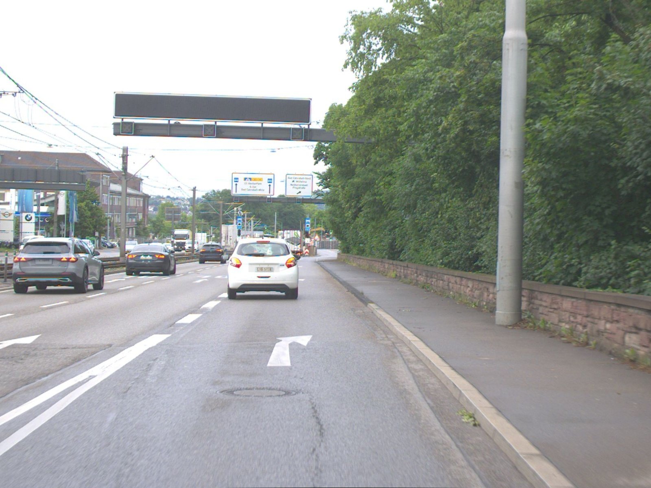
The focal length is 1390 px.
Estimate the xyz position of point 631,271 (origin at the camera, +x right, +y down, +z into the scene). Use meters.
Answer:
(4.15, 0.37, 18.89)

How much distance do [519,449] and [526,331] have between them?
11.0 metres

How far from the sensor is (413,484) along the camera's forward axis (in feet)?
26.9

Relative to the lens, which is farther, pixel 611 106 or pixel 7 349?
pixel 611 106

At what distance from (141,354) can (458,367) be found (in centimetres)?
393

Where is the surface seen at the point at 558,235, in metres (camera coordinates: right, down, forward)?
(3.94, -0.15, 23.60)

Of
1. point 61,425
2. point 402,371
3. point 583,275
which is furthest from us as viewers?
point 583,275

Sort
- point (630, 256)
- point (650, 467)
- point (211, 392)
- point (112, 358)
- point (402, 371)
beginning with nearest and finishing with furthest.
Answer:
point (650, 467) → point (211, 392) → point (402, 371) → point (112, 358) → point (630, 256)

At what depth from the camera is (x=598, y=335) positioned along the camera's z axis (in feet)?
55.1

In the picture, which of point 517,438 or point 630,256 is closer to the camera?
point 517,438

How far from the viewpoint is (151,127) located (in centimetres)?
5413

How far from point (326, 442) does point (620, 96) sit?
11422 mm

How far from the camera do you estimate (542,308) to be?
2108 centimetres

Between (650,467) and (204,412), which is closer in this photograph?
(650,467)

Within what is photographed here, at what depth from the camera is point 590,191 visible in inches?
794

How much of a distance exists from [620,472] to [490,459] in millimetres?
1115

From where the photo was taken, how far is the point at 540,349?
55.3ft

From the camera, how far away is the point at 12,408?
1121 cm

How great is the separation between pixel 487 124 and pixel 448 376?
1241cm

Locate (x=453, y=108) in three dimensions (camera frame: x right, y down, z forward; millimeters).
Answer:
(2731, -2865, 29651)

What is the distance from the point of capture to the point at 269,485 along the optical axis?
8096 mm

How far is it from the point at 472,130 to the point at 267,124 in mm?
27848

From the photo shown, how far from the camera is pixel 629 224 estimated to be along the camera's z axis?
66.5 feet
